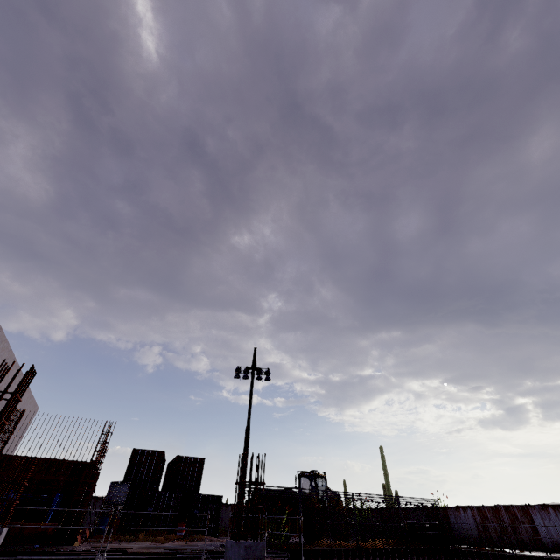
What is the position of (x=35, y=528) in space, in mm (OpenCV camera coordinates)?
(-10372, 10521, 11875)

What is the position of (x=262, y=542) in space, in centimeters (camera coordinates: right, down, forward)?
(-35, 508, 541)

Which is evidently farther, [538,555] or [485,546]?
[485,546]

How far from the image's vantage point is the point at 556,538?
1500 cm

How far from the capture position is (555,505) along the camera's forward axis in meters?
16.9

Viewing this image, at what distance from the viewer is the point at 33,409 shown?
35.8 m

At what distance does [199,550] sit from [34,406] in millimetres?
36447

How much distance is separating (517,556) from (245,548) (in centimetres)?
2065

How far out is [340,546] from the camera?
16.4m

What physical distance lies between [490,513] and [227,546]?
936 inches

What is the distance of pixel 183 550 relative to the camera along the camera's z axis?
40.2ft

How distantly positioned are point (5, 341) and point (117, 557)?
2102 cm

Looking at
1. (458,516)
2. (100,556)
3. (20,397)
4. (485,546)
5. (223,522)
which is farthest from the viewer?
(223,522)

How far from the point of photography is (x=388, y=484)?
36.5 metres

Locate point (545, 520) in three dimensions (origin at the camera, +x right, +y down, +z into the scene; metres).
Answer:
(16.18, 14.64, 17.06)

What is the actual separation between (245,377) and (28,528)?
41.1 feet

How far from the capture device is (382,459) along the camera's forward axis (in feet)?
125

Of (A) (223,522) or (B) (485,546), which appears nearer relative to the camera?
(B) (485,546)

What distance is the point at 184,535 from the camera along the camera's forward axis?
19.6m

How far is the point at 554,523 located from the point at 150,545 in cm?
2305

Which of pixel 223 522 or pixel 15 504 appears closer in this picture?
pixel 15 504

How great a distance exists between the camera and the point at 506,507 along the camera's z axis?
18.9 metres

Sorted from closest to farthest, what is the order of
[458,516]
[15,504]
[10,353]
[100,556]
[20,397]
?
1. [20,397]
2. [15,504]
3. [100,556]
4. [458,516]
5. [10,353]
